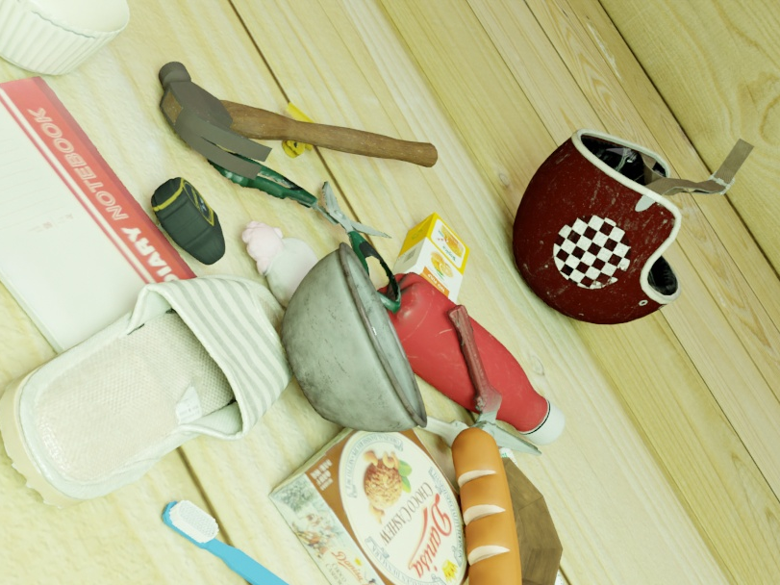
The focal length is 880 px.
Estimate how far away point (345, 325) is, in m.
0.606
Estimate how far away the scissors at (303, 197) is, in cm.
77.2
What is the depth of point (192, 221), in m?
0.640
